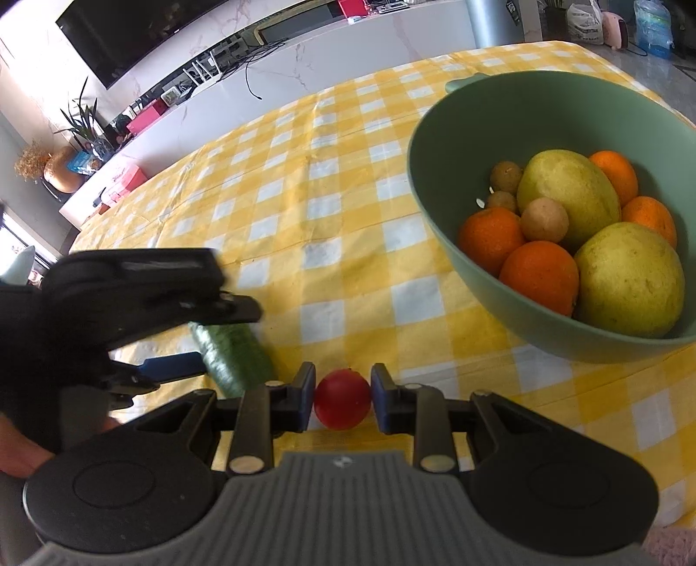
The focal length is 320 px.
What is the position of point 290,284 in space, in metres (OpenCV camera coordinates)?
(-0.038, -0.006, 0.239)

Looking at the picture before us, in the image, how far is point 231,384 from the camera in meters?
0.153

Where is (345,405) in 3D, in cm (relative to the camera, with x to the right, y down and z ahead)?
(0.1, 4.5, 12.5)

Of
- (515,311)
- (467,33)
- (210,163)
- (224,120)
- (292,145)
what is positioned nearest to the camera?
(515,311)

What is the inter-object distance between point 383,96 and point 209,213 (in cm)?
25.5

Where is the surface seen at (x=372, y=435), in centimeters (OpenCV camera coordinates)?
(1.6, 7.4, 15.9)

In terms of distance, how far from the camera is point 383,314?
0.198 m

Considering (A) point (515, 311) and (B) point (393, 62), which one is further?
(B) point (393, 62)

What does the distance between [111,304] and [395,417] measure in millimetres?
107

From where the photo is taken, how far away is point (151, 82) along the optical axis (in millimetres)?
1427

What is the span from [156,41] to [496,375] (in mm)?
2049

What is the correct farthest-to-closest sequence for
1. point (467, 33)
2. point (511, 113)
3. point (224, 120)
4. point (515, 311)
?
point (224, 120), point (467, 33), point (511, 113), point (515, 311)

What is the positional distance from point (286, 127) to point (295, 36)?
1496mm

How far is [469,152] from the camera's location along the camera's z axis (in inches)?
7.24

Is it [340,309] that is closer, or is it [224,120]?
[340,309]

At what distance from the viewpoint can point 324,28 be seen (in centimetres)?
124.0

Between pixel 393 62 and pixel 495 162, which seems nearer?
pixel 495 162

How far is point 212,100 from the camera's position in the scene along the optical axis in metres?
1.385

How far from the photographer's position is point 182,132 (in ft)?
4.964

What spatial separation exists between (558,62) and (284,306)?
1.527ft

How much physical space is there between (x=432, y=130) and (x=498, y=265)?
82 mm

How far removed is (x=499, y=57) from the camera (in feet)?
1.079

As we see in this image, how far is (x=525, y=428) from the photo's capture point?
6.9 cm
